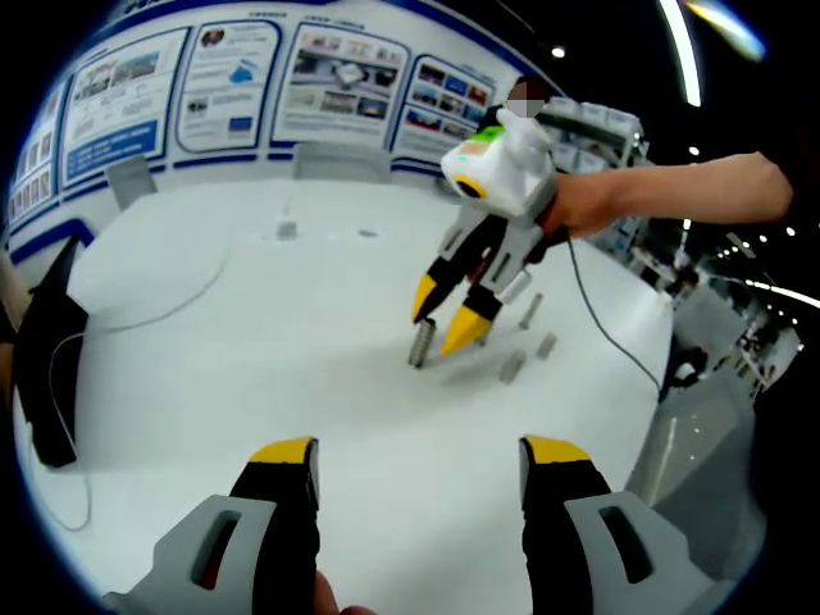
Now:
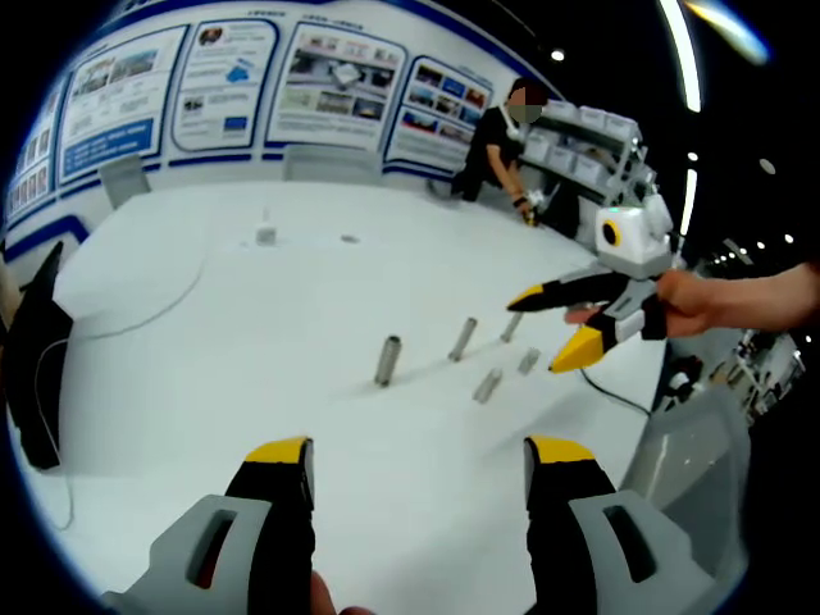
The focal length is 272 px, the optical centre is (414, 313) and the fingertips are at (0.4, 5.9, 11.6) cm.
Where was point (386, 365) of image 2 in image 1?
[419, 349]
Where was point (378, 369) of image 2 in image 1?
[410, 354]
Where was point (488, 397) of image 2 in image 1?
[512, 380]
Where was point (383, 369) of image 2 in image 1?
[416, 353]
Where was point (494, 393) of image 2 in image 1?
[516, 376]
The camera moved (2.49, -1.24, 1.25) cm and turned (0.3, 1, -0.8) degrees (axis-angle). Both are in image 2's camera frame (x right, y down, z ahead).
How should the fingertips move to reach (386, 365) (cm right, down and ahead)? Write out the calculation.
Match in image 1: (419, 349)
Lens distortion: small
With the camera's turn undone = (419, 349) rotated by (-0.3, -1, 0.8) degrees = (414, 350)
Disparity in x = 414 - 386 = 28 px
Pixels from centre = 414 - 414 = 0 px
Depth = (focal length · move right - pixels from centre · move ahead) / disparity = (272 · 2.49 - 0 · 1.25) / 28 = (677.28 - 0) / 28 = 677.28 / 28 = 24.2 cm
Right of the camera = (x - centre x) · depth / focal length = (386 - 414) · 24.2 / 272 = -2.5 cm
Down from the camera = (y - centre y) · depth / focal length = (365 - 313) · 24.2 / 272 = 4.6 cm
From the fingertips = (right, down, depth) - fingertips = (-2.5, 4.6, 24.2) - (0.4, 5.9, 11.6) = (-2.9, -1.3, 12.6) cm
Between the fingers? no
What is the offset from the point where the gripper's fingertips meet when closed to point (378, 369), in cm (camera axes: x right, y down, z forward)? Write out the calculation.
Match in image 1: (410, 354)
Lens distortion: small
With the camera's turn undone = (410, 354) rotated by (-0.3, -1, 0.8) degrees = (405, 355)
Disparity in x = 405 - 378 = 27 px
Pixels from centre = 405 - 414 = -9 px
Depth = (focal length · move right - pixels from centre · move ahead) / disparity = (272 · 2.49 - (-9) · 1.25) / 27 = (677.28 - (-11.25)) / 27 = 688.53 / 27 = 25.5 cm
Right of the camera = (x - centre x) · depth / focal length = (378 - 414) · 25.5 / 272 = -3.4 cm
Down from the camera = (y - centre y) · depth / focal length = (369 - 313) · 25.5 / 272 = 5.2 cm
From the fingertips = (right, down, depth) - fingertips = (-3.4, 5.2, 25.5) - (0.4, 5.9, 11.6) = (-3.8, -0.7, 13.9) cm
Between the fingers? no
